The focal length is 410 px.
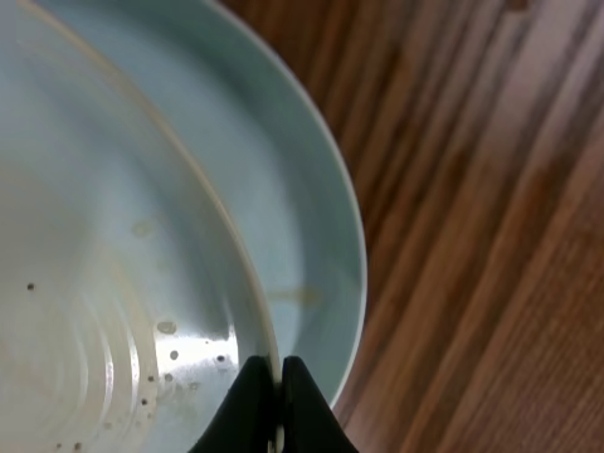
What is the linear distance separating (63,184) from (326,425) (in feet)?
0.329

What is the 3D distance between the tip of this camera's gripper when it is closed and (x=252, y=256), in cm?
4.7

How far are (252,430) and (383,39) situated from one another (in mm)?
108

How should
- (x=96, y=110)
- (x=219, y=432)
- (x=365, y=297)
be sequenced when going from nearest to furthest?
(x=219, y=432) < (x=96, y=110) < (x=365, y=297)

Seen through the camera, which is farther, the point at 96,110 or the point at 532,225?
the point at 532,225

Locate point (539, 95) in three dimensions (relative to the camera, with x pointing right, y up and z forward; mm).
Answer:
(72, 40, 128)

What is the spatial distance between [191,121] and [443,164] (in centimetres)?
7.9

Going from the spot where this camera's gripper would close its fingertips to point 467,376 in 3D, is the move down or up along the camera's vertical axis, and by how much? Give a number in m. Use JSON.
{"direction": "down", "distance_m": 0.020}

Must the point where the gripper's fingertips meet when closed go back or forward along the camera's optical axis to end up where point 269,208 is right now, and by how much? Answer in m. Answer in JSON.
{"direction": "forward", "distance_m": 0.035}

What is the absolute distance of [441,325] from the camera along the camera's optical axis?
146mm

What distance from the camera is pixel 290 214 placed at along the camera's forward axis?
0.130m

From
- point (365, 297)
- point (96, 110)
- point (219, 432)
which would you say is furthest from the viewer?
point (365, 297)

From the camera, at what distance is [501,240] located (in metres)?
0.139

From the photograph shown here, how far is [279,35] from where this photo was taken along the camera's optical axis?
118 mm

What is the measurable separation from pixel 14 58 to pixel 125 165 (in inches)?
1.58

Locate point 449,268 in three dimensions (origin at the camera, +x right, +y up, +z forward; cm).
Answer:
(4.9, -1.4, 14.0)

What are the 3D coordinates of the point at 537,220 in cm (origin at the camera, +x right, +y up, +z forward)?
(7.7, 0.2, 13.8)

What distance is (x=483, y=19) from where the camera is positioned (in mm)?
121

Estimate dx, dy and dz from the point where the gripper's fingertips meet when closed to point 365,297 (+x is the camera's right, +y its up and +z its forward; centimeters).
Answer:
(2.7, 1.1, 4.2)

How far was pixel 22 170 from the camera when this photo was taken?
0.113 metres

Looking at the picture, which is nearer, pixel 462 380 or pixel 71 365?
pixel 71 365

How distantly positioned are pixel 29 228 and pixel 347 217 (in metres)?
0.097

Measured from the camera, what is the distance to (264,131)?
12.3 centimetres

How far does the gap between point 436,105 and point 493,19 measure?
0.028m

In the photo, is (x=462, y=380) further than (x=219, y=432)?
Yes

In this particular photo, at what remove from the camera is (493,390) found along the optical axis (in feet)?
0.506

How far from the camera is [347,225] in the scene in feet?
0.424
